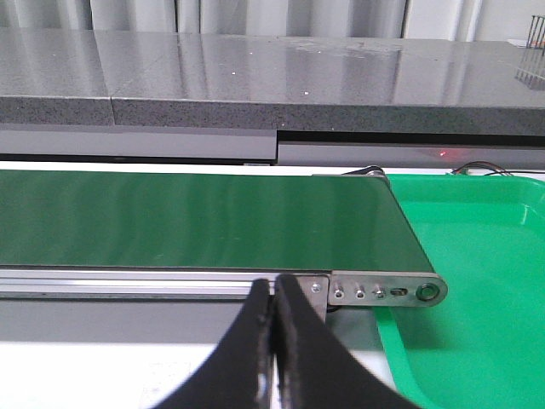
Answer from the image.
In the photo, the green tray @ (470,351) is found to the right of the gripper.
The scene depth at the green tray @ (470,351) is 0.318 m.
